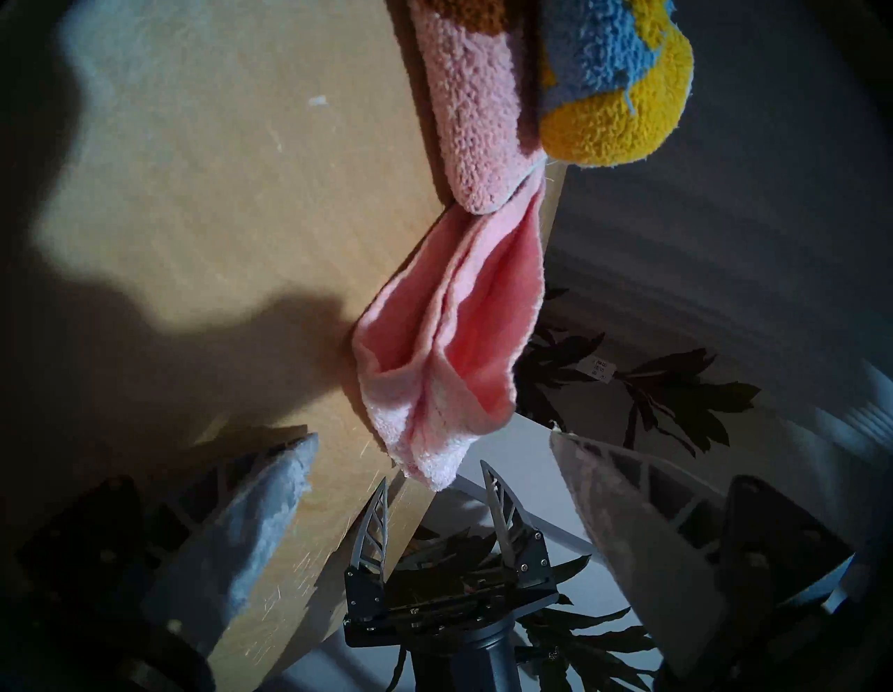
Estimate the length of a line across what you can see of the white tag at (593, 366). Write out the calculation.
Physical span ≈ 12.1 cm
Endpoints: (581, 360), (612, 375)
Span in pixels = √((612 - 581)² + (375 - 360)²) = 34 px
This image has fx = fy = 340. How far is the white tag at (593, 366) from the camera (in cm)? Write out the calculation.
Distance from the camera = focal length × physical span / span in pixels = 340 × 12.1 / 34 = 121.0 cm
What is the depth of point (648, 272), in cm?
105.6
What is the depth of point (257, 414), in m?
0.095
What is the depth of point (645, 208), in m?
0.886
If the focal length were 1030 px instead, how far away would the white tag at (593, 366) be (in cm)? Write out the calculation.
Distance from the camera = focal length × physical span / span in pixels = 1030 × 12.1 / 34 = 366.6 cm
